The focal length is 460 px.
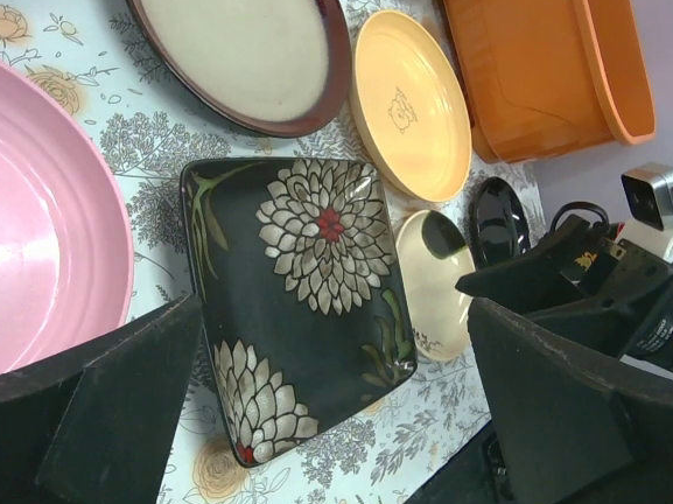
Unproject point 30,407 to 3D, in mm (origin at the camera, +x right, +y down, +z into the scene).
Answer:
(-46, 24, 69)

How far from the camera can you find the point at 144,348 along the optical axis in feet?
0.35

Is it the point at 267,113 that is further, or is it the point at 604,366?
the point at 267,113

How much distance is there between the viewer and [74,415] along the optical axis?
8.0 cm

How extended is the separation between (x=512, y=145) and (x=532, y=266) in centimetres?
23.1

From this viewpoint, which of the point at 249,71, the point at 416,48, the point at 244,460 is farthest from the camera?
the point at 416,48

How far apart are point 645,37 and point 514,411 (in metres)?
0.75

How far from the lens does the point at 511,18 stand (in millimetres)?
505

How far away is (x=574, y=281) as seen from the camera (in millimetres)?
379

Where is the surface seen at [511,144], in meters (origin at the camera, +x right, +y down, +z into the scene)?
(0.216, -0.133, 0.561)

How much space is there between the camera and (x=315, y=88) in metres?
0.39

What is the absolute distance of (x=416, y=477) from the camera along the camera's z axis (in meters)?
0.42

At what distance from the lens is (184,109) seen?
0.999 feet

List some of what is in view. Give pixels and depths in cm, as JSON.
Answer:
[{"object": "black square floral plate", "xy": [301, 306], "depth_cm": 33.9}]

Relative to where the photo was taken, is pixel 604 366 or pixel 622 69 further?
pixel 622 69

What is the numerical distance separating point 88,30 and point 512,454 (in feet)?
0.99

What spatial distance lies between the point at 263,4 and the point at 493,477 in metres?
0.53

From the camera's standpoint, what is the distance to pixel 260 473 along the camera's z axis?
30.4 cm
